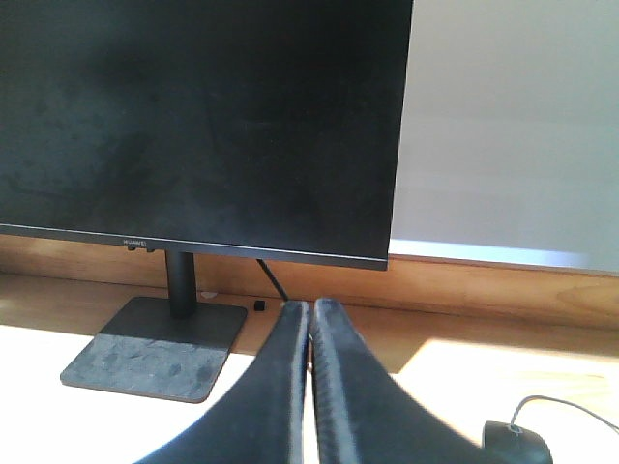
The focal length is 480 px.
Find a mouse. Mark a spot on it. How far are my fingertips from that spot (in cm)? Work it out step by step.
Where the fingertips would meet: pixel (311, 336), depth ≈ 12.0 cm
Mouse: pixel (515, 444), depth ≈ 43.4 cm
Ahead = object depth - fingertip depth = 43.4 - 12.0 = 31.4 cm
Right of the fingertips ≈ 18.3 cm
Down from the fingertips ≈ 17.4 cm
Total distance = sqrt(ahead^2 + right^2 + down^2) = sqrt(31.4^2 + 18.3^2 + 17.4^2) = 40.3 cm
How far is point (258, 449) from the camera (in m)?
0.06
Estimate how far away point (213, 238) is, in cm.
49.1
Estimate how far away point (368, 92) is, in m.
0.42
